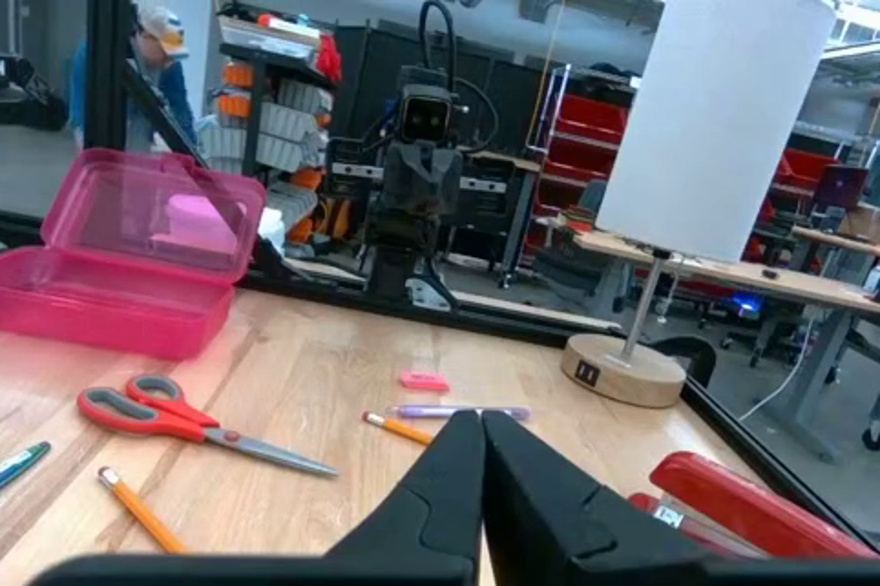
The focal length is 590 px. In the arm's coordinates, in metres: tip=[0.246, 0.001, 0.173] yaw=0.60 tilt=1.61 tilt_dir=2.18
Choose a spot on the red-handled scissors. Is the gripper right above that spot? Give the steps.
Red-handled scissors: at (150, 411)
Where the gripper would land: below the picture
Error right in the picture ≈ -0.170 m
Error up in the picture ≈ 0.279 m
Picture right, in the arm's axes = (cos(yaw), sin(yaw)) = (cos(0.60), sin(0.60)) = (0.825, 0.565)
Picture up, in the arm's axes = (-sin(yaw), cos(yaw)) = (-0.565, 0.825)
Move = error right · picture right + error up · picture up = -0.170 · (0.825, 0.565) + 0.279 · (-0.565, 0.825) = (-0.298, 0.134) m
New position = tip + move = (0.246, 0.001) + (-0.298, 0.134) = (-0.052, 0.135) m
Length of the move = √((-0.298)² + 0.134²) = 0.327 m
Lined up (within 0.02 m)? 0.327 ≥ 0.02, so no
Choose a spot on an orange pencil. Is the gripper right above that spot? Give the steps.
Orange pencil: at (402, 429)
Where the gripper would land: below the picture
Error right in the picture ≈ 0.011 m
Error up in the picture ≈ 0.332 m
Picture right, in the arm's axes = (cos(yaw), sin(yaw)) = (cos(0.60), sin(0.60)) = (0.825, 0.565)
Picture up, in the arm's axes = (-sin(yaw), cos(yaw)) = (-0.565, 0.825)
Move = error right · picture right + error up · picture up = 0.011 · (0.825, 0.565) + 0.332 · (-0.565, 0.825) = (-0.179, 0.280) m
New position = tip + move = (0.246, 0.001) + (-0.179, 0.280) = (0.067, 0.281) m
Length of the move = √((-0.179)² + 0.280²) = 0.332 m
Lined up (within 0.02 m)? 0.332 ≥ 0.02, so no
